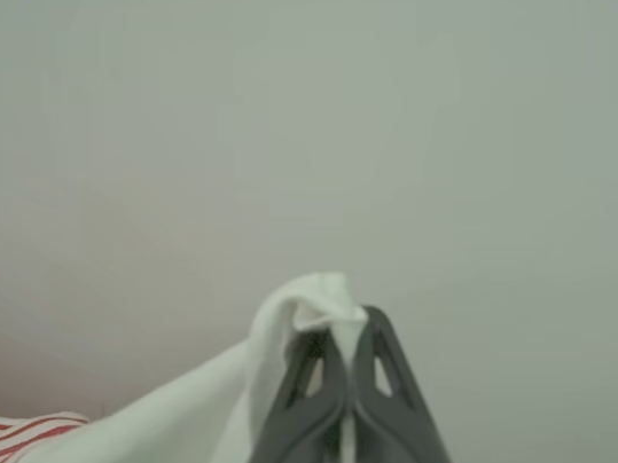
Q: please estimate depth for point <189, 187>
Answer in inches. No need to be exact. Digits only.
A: 10
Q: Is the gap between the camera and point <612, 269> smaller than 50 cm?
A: yes
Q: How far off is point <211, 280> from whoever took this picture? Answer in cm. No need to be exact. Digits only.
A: 28
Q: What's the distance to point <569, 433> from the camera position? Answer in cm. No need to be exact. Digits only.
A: 27
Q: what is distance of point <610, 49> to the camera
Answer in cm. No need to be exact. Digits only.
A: 21
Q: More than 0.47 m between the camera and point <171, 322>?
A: no
